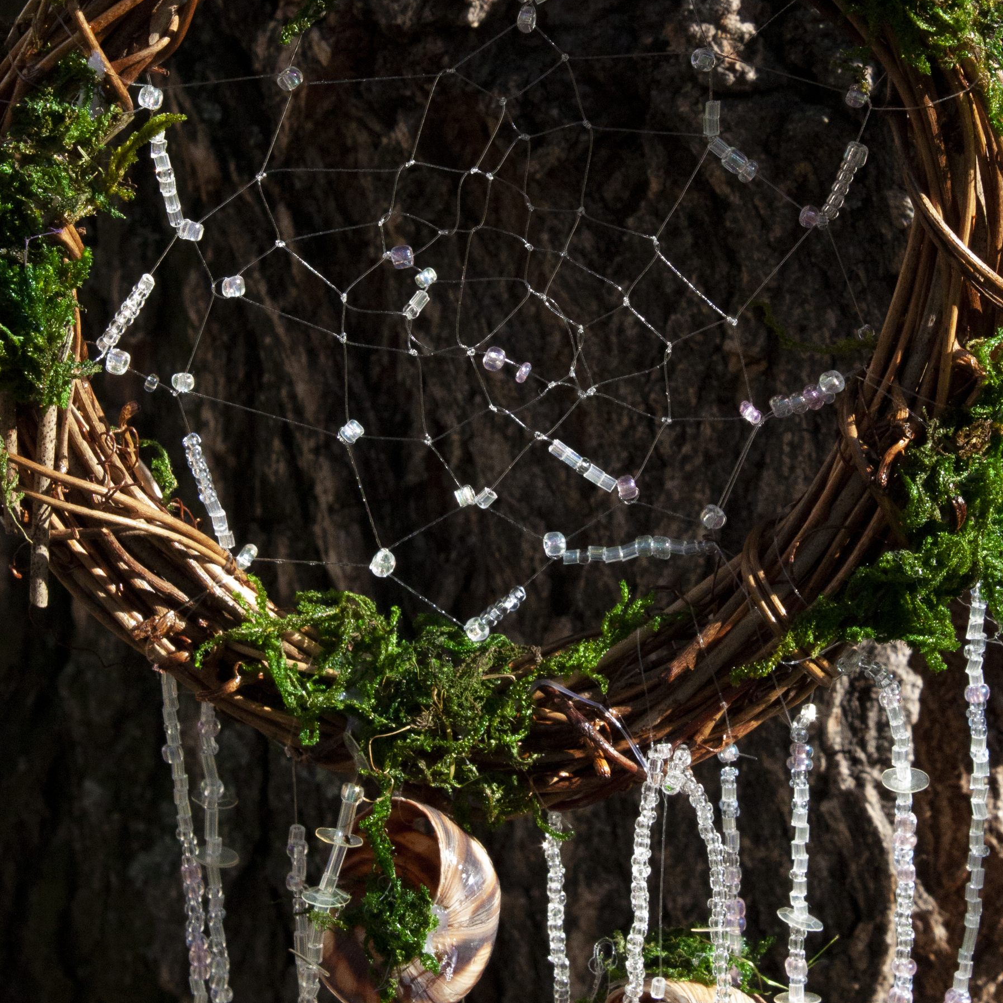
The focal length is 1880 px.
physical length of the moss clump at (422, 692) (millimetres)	63
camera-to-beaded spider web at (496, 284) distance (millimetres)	373
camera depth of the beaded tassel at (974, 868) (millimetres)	313
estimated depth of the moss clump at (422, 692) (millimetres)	299
